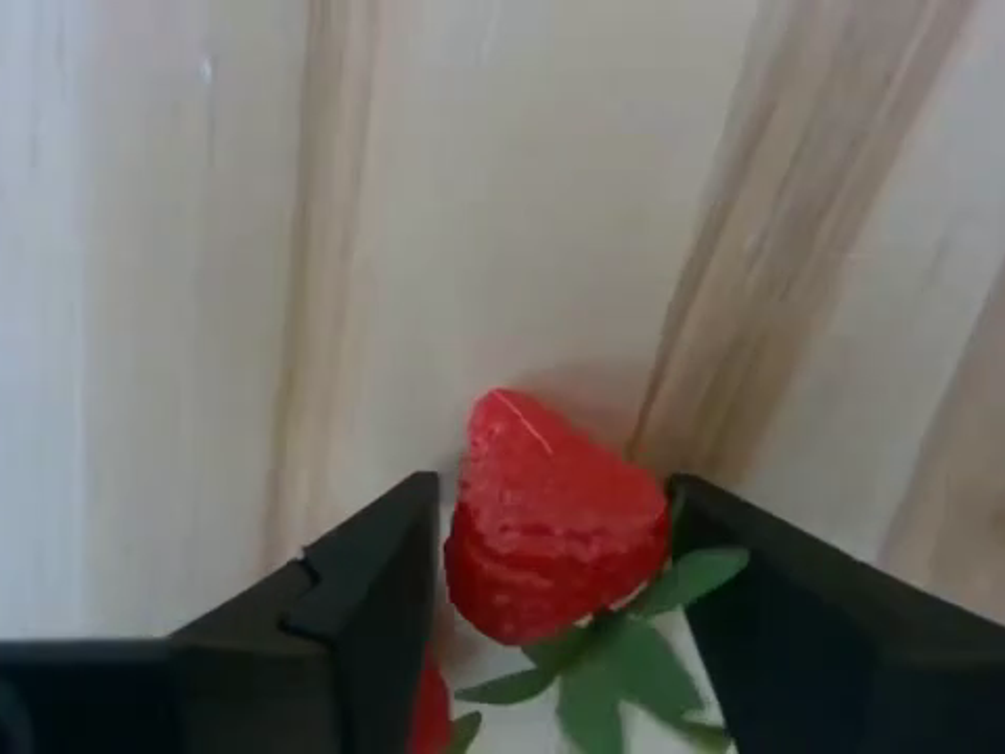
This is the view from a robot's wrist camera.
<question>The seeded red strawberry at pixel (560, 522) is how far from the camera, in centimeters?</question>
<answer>That's 8.3 cm.</answer>
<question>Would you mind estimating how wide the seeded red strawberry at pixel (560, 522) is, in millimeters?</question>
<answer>Just about 26 mm.</answer>
